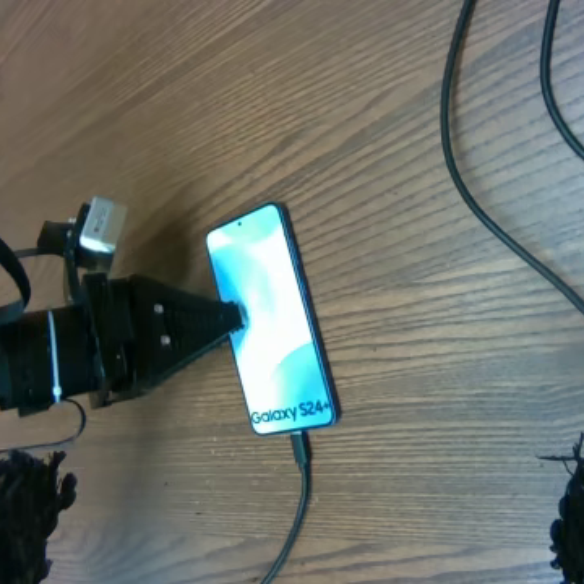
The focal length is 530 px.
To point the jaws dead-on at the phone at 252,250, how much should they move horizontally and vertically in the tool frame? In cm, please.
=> left: 4.7 centimeters; down: 6.1 centimeters
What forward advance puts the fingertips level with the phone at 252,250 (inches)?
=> 11.2 inches
